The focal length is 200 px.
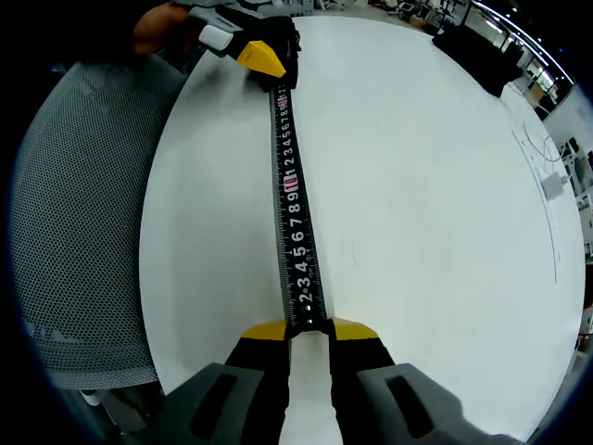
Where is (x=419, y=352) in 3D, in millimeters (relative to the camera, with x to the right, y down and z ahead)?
(91, 99, 113)

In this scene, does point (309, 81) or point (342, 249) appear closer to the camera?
point (342, 249)

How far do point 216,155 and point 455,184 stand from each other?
23.1 cm

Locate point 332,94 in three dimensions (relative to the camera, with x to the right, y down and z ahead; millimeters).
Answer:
(31, -146, 179)

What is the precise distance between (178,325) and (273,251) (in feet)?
0.350

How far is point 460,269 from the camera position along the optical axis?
127mm

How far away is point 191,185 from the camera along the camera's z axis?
0.513 ft

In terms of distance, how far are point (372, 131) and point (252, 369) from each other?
0.198 metres

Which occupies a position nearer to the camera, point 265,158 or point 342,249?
point 342,249

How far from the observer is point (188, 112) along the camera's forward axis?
18.7 centimetres

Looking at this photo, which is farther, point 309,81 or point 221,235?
point 309,81

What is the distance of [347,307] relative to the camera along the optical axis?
0.127 metres

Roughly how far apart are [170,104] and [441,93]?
0.415m

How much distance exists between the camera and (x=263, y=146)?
16.2cm

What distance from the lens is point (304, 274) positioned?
12.4cm

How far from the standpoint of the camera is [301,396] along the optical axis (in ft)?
0.358

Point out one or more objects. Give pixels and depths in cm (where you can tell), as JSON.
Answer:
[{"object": "case", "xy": [288, 67], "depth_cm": 15.2}, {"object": "grey mesh chair", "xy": [82, 251]}]

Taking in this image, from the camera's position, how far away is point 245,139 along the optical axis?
16.6cm
